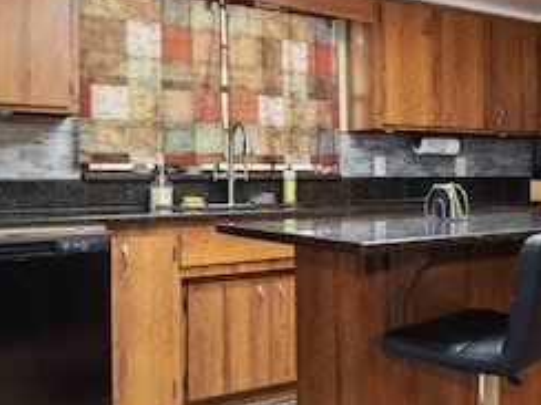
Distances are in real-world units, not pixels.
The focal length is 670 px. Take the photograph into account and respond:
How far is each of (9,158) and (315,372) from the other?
83.0 inches

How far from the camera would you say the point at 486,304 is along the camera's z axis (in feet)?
7.06

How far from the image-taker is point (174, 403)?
11.0 ft

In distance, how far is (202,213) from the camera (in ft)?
11.3

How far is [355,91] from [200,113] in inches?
38.1

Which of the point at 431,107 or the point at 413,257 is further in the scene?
the point at 431,107

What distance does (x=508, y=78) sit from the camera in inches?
177

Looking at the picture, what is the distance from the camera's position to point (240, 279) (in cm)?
354

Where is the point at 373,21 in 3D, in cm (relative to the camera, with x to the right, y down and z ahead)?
(64, -112, 412)

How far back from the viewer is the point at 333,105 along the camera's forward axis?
429 cm

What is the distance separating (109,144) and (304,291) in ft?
6.16

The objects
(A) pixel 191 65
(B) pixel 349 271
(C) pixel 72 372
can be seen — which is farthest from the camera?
(A) pixel 191 65

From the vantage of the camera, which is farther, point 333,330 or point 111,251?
point 111,251

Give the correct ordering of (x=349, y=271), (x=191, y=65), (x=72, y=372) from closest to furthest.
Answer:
(x=349, y=271), (x=72, y=372), (x=191, y=65)

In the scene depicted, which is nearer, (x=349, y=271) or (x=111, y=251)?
(x=349, y=271)

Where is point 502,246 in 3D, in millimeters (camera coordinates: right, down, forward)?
(773, 150, 2153)

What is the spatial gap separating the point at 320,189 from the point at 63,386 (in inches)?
71.5

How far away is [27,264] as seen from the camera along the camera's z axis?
3.02 m

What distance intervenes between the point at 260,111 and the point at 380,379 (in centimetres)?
240

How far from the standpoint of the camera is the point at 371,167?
4.43 m

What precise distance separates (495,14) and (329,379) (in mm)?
3357

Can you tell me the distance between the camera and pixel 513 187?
495cm

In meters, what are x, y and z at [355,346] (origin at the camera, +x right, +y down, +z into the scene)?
(0.25, 0.42, 1.95)
